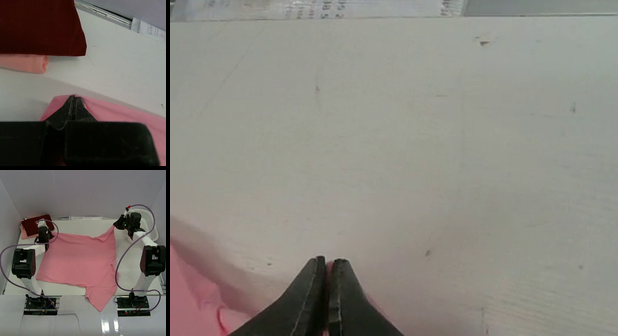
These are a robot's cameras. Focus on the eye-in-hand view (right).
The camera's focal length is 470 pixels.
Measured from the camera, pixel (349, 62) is 15.2 in away.
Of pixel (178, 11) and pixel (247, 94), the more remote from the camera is pixel (178, 11).
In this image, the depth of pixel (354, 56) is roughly 15.2 in.
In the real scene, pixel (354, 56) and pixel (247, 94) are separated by 4.1 in, point to point.
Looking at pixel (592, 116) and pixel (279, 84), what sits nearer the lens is pixel (592, 116).
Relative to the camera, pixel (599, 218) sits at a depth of 11.3 in.
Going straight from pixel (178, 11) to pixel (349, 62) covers 9.6 in.
